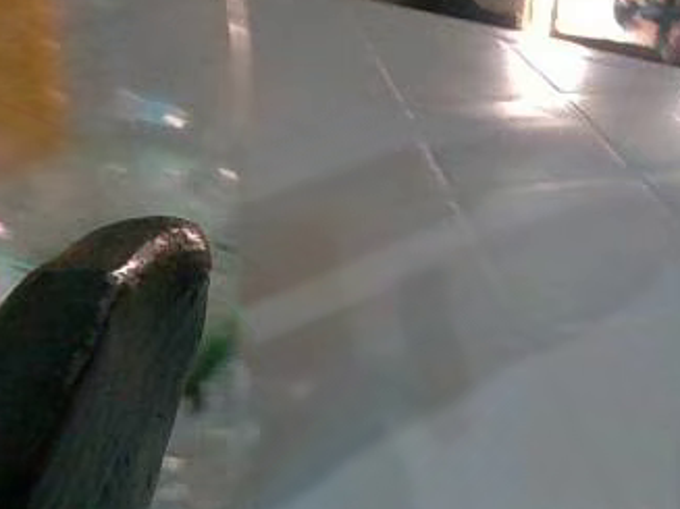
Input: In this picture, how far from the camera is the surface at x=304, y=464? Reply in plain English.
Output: Judging by eye, the surface at x=304, y=464 is 9.9 in from the camera.
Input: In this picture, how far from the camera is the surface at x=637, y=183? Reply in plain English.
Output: Judging by eye, the surface at x=637, y=183 is 16.6 in from the camera.
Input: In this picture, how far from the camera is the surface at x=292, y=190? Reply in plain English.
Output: Judging by eye, the surface at x=292, y=190 is 15.7 in from the camera.
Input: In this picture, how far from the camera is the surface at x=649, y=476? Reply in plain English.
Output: Judging by eye, the surface at x=649, y=476 is 9.9 in from the camera.
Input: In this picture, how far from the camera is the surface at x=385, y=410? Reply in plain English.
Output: Judging by eye, the surface at x=385, y=410 is 10.7 in from the camera.
